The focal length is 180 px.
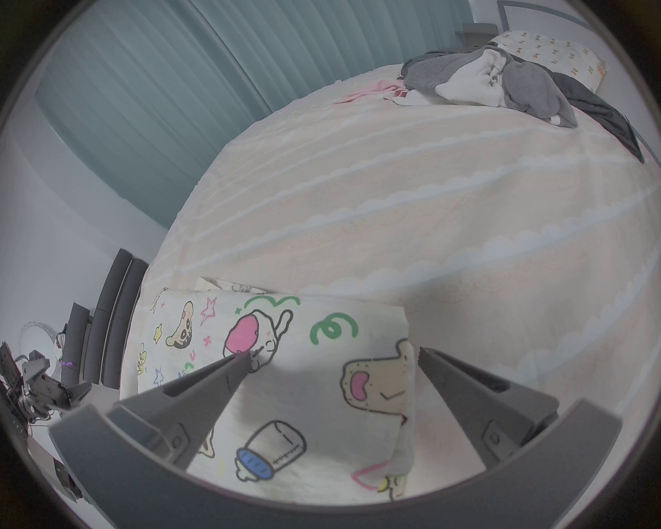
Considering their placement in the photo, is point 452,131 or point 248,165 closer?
point 452,131

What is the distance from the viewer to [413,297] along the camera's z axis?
0.351 feet

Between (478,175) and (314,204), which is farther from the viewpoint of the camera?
(314,204)

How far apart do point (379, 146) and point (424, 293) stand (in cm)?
19.8

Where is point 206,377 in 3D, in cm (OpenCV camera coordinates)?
(-4.8, 4.4, 5.4)

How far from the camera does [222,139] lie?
1.032m

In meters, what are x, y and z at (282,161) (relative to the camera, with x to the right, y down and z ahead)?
(-0.088, -0.195, 0.299)

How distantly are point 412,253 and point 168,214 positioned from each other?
2269 mm

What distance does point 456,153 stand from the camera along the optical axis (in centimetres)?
14.6

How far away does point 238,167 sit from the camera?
16.55 inches

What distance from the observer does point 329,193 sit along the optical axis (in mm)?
191

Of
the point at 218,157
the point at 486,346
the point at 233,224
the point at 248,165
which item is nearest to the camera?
the point at 486,346

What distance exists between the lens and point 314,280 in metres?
0.145

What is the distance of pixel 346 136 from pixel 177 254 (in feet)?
1.393

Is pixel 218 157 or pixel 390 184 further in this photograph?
pixel 218 157

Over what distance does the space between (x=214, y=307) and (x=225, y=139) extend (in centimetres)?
150.8

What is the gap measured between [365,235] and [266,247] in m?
0.109

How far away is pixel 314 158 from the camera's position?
251 mm

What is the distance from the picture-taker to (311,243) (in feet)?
0.545

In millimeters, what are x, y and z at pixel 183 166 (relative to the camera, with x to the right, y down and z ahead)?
(-1231, -833, 1110)

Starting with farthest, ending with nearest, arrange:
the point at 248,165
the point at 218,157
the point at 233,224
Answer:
the point at 218,157 > the point at 248,165 > the point at 233,224

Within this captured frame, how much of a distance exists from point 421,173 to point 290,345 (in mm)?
184

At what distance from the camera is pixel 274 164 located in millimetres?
304
